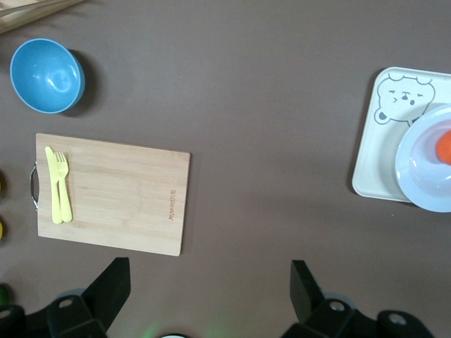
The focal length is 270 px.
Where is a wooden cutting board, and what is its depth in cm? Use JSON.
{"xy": [127, 189], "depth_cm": 59.1}
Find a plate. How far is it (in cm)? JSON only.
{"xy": [423, 176], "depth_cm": 57.8}
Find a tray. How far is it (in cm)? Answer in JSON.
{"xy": [404, 93], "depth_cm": 54.8}
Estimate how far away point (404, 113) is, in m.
0.556
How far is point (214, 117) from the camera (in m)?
0.569
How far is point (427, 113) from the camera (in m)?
0.549
